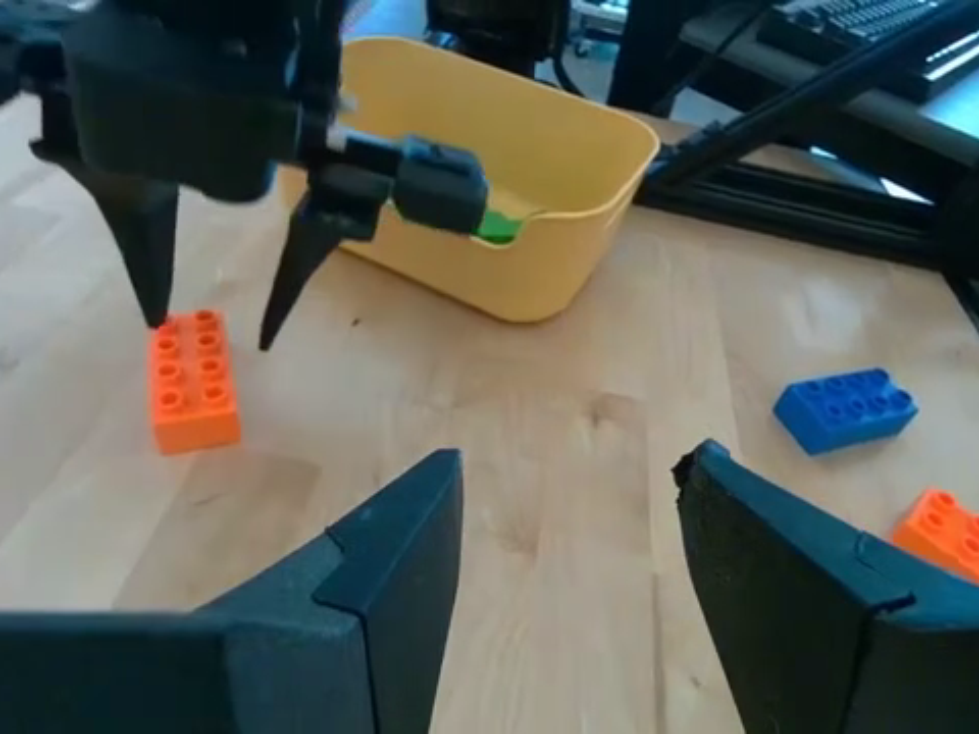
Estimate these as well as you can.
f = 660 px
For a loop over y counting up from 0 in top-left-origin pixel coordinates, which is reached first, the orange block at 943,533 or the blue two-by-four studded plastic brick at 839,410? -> The blue two-by-four studded plastic brick.
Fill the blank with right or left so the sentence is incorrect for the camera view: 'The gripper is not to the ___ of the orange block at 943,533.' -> Left.
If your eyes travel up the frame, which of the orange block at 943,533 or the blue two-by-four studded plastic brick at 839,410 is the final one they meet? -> The blue two-by-four studded plastic brick.
